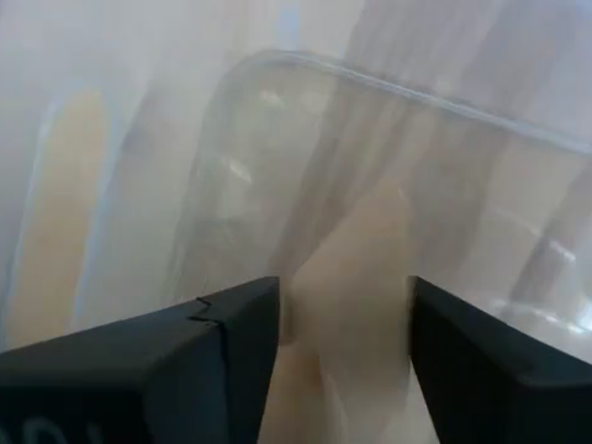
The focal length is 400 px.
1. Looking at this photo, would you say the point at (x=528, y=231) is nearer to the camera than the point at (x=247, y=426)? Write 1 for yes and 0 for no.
0
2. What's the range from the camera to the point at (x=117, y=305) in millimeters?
128 millimetres
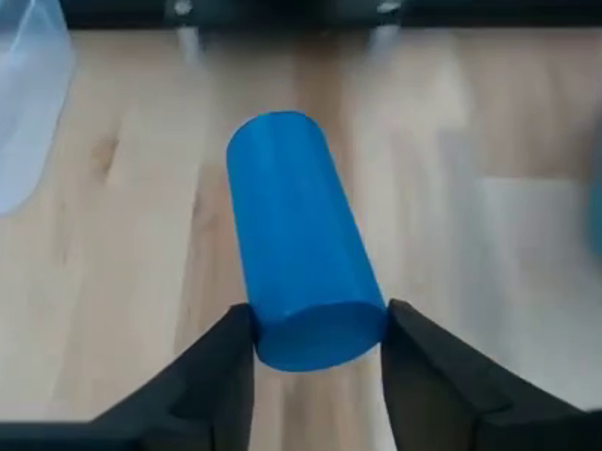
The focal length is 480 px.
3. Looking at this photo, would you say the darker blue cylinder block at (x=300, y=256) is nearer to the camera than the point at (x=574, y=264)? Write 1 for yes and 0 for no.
1
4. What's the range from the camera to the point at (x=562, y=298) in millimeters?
195 millimetres
